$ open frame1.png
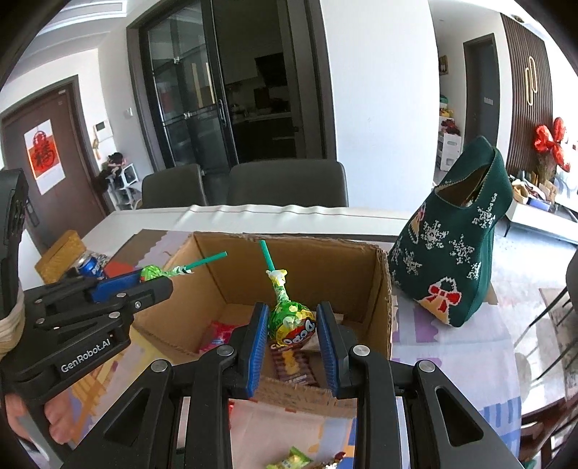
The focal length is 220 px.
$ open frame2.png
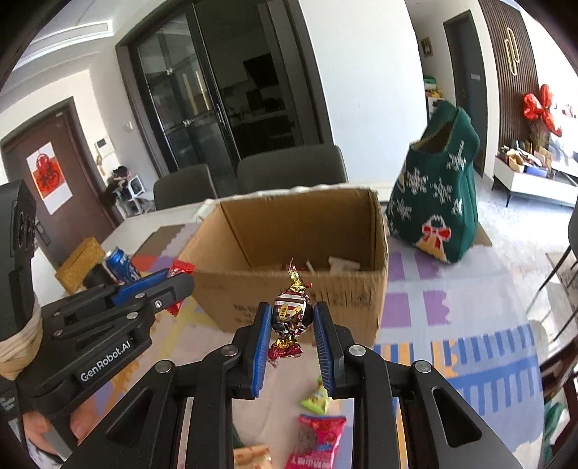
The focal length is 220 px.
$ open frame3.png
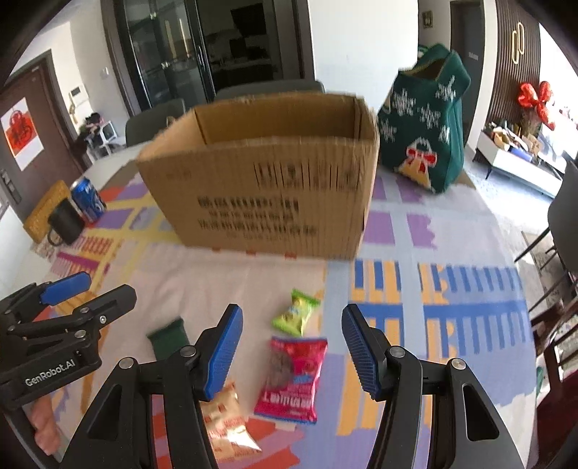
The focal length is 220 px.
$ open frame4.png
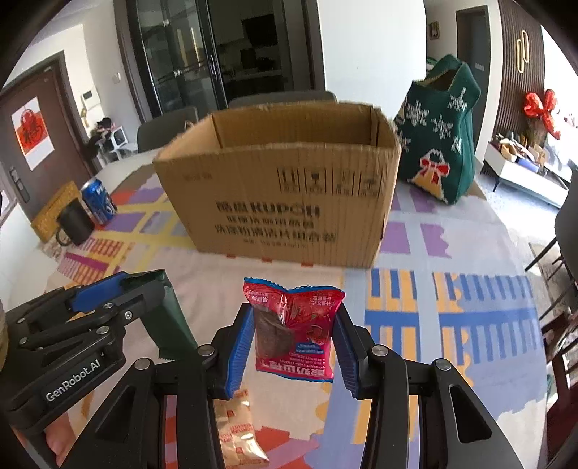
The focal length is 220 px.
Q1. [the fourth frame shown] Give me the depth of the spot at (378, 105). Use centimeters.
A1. 106.0

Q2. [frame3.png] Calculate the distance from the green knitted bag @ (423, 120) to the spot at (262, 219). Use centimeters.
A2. 27.4

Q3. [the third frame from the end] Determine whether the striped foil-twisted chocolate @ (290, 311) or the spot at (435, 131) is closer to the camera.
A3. striped foil-twisted chocolate @ (290, 311)

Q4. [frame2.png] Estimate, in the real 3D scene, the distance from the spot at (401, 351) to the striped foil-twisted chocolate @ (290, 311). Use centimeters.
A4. 21.7

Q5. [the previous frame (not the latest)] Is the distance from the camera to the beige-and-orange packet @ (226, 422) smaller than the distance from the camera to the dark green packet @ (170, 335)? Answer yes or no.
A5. Yes.

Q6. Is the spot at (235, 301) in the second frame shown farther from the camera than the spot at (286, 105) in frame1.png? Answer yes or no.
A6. No.

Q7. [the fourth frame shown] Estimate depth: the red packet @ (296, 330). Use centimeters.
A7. 11.3

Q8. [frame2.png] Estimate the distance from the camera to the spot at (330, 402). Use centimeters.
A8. 21.6

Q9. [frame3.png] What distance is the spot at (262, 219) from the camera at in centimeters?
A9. 21.7

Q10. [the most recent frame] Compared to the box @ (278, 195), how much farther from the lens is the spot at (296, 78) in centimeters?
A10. 101.6

